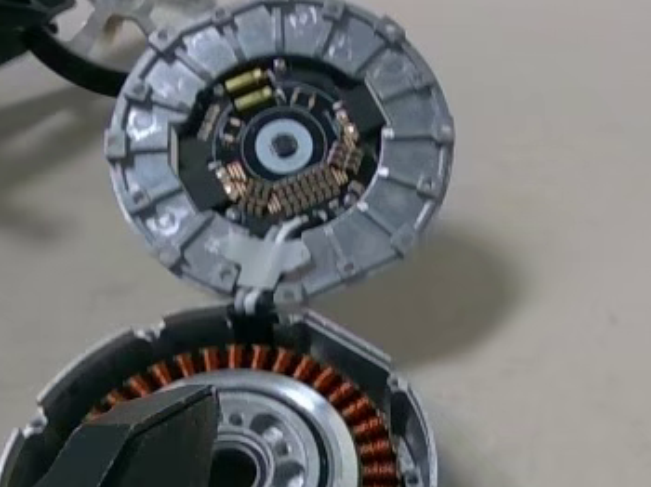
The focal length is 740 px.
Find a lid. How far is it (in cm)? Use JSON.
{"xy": [281, 129], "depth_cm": 19.8}
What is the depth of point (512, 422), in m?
0.200
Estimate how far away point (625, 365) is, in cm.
21.5
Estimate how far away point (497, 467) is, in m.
0.191
